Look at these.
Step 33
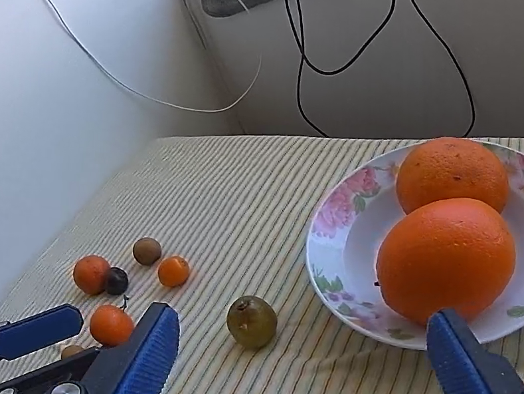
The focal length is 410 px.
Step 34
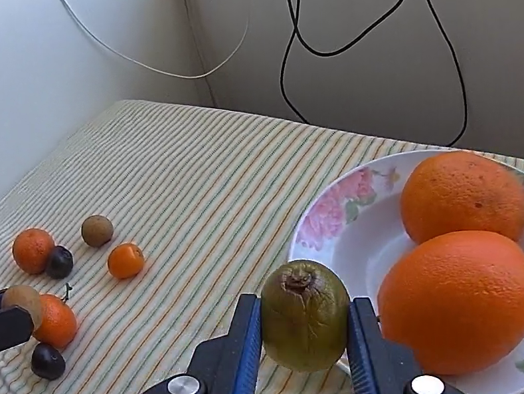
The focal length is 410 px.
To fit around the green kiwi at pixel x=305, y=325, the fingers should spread 24 mm.
